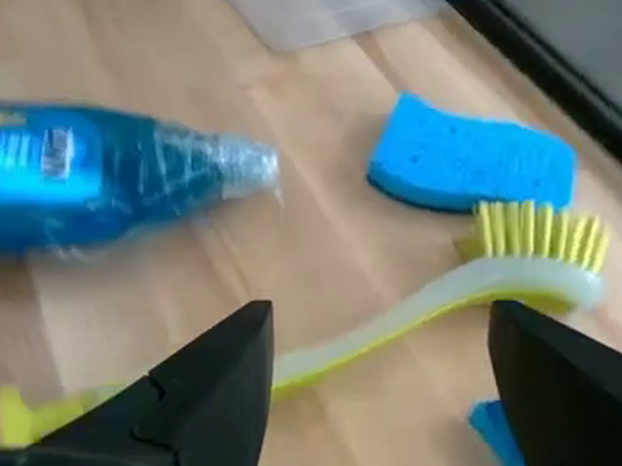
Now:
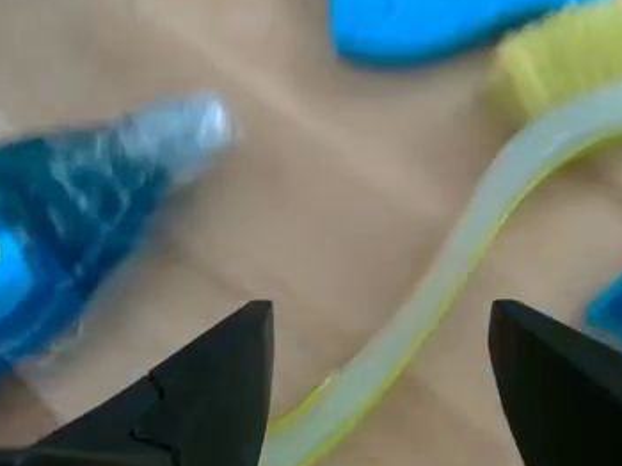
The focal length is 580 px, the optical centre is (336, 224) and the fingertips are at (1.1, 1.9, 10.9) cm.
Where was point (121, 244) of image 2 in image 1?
[167, 206]
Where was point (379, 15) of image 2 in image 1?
[407, 160]
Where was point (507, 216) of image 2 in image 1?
[435, 308]
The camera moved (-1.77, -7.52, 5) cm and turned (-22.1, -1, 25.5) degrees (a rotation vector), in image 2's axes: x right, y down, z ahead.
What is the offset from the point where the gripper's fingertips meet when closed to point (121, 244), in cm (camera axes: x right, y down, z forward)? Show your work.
In image 1: (167, 206)
Lens distortion: small
Corrected for the turn = (167, 206) rotated by (22.1, 1, -25.5) degrees = (125, 57)
Parallax in y = 57 - 244 = -187 px
Pixels from centre = 57 - 224 = -167 px
Depth = (focal length · move down - pixels from centre · move ahead) / parallax = (580 · (-7.52) - (-167) · 5) / (-187) = (-4361.6 - (-835)) / (-187) = -3526.6 / (-187) = 18.9 cm
Right of the camera = (x - centre x) · depth / focal length = (121 - 336) · 18.9 / 580 = -7.0 cm
Down from the camera = (y - centre y) · depth / focal length = (244 - 224) · 18.9 / 580 = 0.7 cm
From the fingertips = (right, down, depth) - fingertips = (-7.0, 0.7, 18.9) - (1.1, 1.9, 10.9) = (-8.1, -1.2, 8.0) cm
Between the fingers? no
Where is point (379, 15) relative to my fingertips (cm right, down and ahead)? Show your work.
In image 1: (407, 160)
Lens distortion: small
Corrected for the turn = (407, 160) rotated by (22.1, 1, -25.5) degrees = (334, -114)
Parallax in y = -114 - 15 = -129 px
Pixels from centre = -114 - 224 = -338 px
Depth = (focal length · move down - pixels from centre · move ahead) / parallax = (580 · (-7.52) - (-338) · 5) / (-129) = (-4361.6 - (-1690)) / (-129) = -2671.6 / (-129) = 20.7 cm
Right of the camera = (x - centre x) · depth / focal length = (379 - 336) · 20.7 / 580 = 1.5 cm
Down from the camera = (y - centre y) · depth / focal length = (15 - 224) · 20.7 / 580 = -7.5 cm
From the fingertips = (right, down, depth) - fingertips = (1.5, -7.5, 20.7) - (1.1, 1.9, 10.9) = (0.4, -9.4, 9.8) cm
Between the fingers? no
